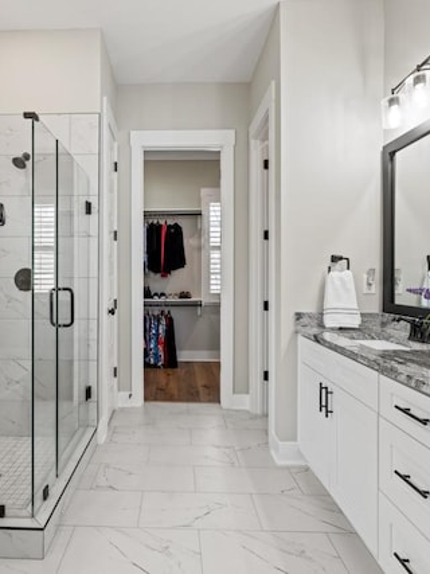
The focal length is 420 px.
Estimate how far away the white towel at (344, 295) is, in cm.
251.2
